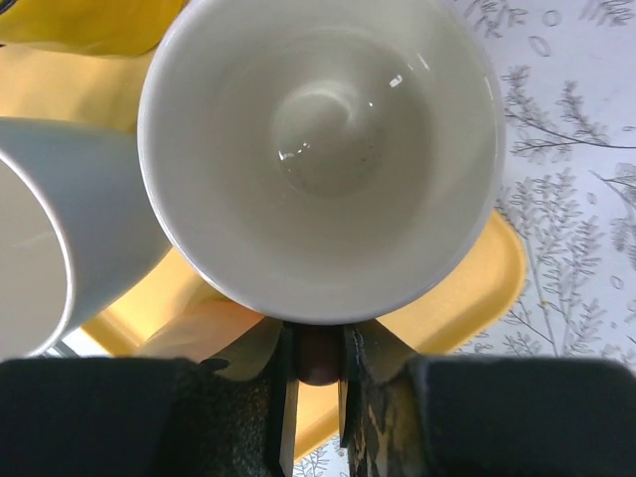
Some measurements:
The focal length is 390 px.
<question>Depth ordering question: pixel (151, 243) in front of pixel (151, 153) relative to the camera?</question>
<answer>no</answer>
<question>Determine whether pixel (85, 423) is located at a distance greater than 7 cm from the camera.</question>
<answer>no</answer>
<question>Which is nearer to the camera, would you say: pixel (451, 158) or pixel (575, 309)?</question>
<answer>pixel (451, 158)</answer>
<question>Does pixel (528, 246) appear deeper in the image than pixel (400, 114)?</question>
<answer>yes</answer>
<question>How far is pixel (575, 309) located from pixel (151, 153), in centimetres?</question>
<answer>21.5 cm</answer>
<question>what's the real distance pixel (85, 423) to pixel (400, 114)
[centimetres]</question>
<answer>10.6 cm</answer>
